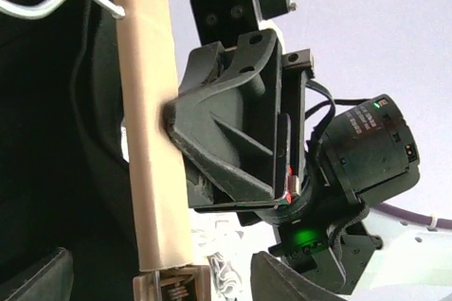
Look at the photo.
Q: Tell the distance of the fingers tips to the black fabric at (33, 109). Round it.
A: 0.11 m
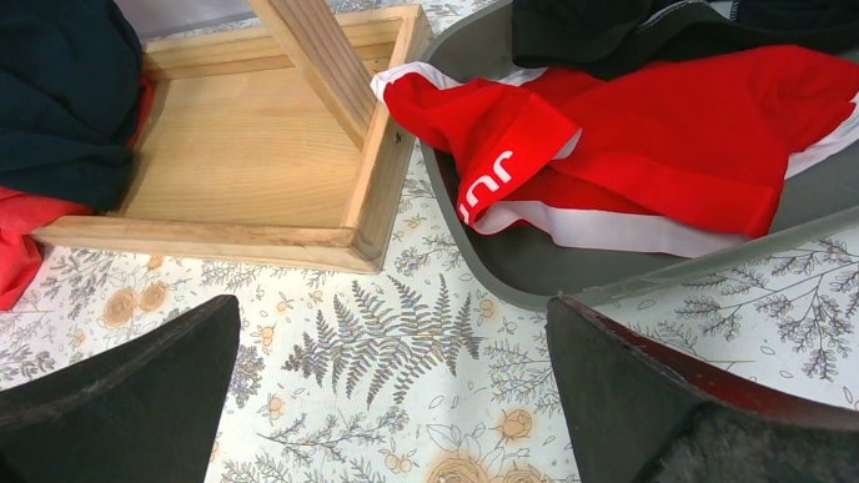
Q: Tell the distance of the fingers tips to the grey tray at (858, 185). Round it.
A: 0.34 m
